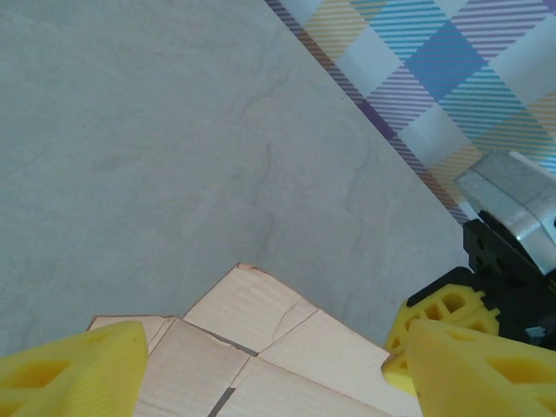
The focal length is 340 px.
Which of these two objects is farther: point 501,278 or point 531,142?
point 531,142

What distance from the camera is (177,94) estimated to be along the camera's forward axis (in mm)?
362

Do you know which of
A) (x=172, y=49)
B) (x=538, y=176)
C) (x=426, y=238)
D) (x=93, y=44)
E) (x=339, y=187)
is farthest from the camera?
(x=426, y=238)

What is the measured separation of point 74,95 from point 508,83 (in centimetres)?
57.4

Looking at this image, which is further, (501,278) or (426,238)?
(426,238)

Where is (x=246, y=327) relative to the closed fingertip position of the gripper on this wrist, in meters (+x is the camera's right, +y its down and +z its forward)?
(-0.012, 0.013, 0.046)

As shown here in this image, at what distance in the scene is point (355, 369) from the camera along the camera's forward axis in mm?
177

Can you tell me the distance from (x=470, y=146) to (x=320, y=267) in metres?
0.40

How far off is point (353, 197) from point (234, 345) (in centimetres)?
33.5

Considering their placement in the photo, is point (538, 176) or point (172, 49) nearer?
point (538, 176)

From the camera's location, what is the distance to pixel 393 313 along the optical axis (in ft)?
1.27

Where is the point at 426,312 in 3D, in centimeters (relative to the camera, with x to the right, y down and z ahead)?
(8.4, 5.6, 18.5)

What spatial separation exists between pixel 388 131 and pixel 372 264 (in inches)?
13.07

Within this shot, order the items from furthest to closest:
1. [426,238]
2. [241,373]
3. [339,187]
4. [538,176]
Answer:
[426,238], [339,187], [241,373], [538,176]

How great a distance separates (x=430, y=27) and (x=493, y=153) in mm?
481

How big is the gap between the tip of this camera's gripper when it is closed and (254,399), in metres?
0.09

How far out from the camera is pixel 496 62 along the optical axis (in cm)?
50.0

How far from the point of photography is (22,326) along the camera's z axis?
0.670 feet

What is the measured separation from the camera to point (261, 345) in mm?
146

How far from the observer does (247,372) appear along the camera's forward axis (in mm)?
150

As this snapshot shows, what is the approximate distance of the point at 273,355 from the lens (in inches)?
5.97

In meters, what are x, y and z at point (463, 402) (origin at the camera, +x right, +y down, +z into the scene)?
(0.038, 0.039, 0.067)

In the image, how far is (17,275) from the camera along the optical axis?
0.21 metres

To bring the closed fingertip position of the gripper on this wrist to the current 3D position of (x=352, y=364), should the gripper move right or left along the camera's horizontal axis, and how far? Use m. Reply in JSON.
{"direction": "right", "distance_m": 0.040}

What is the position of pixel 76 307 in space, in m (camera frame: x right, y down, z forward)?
(-0.130, 0.065, 0.224)

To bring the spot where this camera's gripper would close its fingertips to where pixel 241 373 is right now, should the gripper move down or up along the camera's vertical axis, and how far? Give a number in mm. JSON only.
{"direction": "down", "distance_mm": 37}

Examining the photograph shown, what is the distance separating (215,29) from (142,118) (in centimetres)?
20.7
